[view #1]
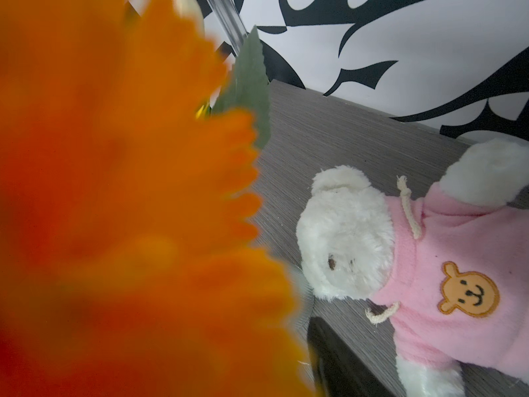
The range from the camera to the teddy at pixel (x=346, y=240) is 0.217 meters.
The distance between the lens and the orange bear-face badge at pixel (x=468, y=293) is 0.185 meters.
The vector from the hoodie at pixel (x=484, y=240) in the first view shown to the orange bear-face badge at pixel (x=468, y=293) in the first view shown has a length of 0.039 meters.
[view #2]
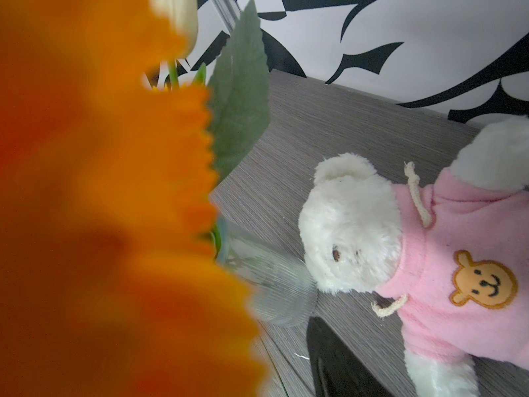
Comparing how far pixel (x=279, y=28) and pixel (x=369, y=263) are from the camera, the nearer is pixel (x=369, y=263).
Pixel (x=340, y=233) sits 0.209 meters from the camera.
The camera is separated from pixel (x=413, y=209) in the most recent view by 0.206 meters.
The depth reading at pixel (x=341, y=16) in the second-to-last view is 0.318 meters.
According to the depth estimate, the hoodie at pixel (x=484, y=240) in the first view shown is 0.185 meters from the camera.
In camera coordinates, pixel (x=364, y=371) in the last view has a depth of 0.066 meters.
